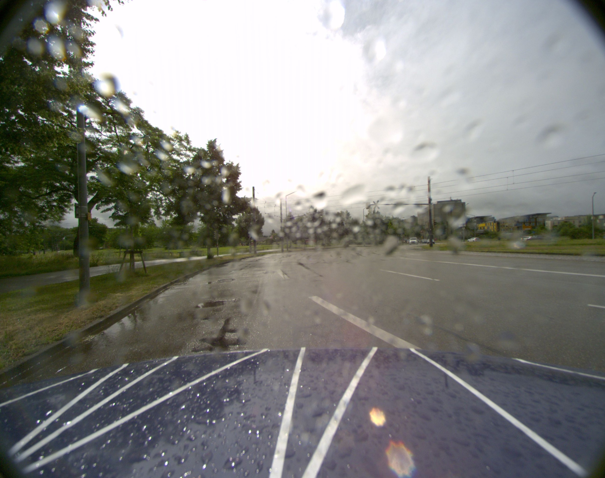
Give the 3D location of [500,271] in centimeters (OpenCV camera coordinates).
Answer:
(809, 122, 873)

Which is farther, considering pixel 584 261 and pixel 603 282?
pixel 584 261

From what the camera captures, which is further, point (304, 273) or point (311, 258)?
point (311, 258)

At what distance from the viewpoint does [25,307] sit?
19.4 feet

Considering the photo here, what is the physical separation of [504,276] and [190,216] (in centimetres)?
2221

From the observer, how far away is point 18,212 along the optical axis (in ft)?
59.9

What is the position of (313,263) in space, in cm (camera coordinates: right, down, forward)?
(67, 154, 1478)

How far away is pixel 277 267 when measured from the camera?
13135 mm

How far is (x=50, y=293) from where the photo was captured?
24.5ft

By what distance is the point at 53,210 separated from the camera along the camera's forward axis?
17.3 metres

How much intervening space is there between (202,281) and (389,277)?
8153 mm

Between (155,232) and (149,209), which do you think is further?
(155,232)

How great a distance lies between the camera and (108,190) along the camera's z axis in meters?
9.58

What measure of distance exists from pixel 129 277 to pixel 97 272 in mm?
6264

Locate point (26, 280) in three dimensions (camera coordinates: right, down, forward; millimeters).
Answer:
(-13686, 1930, 10484)

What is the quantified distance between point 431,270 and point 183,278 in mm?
11624

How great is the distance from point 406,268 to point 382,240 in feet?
213

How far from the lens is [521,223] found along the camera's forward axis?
189ft

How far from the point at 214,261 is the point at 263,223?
2543cm

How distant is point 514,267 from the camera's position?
956cm

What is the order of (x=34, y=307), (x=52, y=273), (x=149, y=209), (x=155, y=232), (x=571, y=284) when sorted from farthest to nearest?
(x=155, y=232) → (x=52, y=273) → (x=149, y=209) → (x=571, y=284) → (x=34, y=307)

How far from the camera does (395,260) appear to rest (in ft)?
47.4

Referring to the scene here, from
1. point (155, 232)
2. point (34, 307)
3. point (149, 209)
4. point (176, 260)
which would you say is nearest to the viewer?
point (34, 307)
